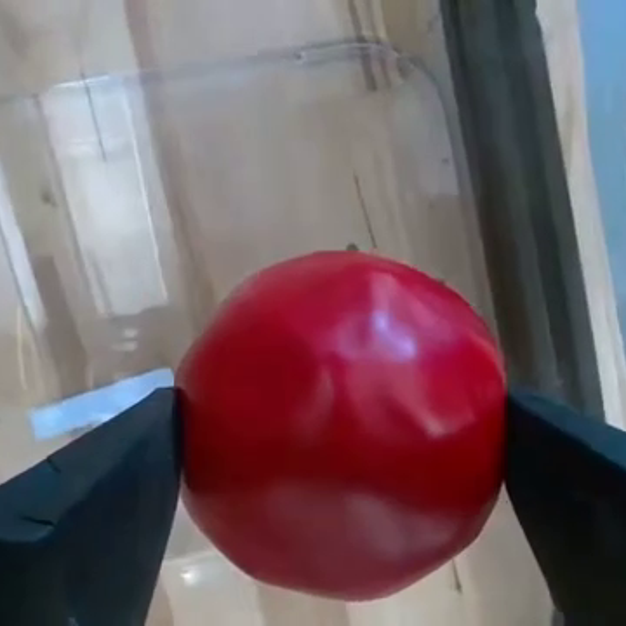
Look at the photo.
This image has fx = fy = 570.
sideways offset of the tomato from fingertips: 0.3 cm left
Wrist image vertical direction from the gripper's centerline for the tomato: up
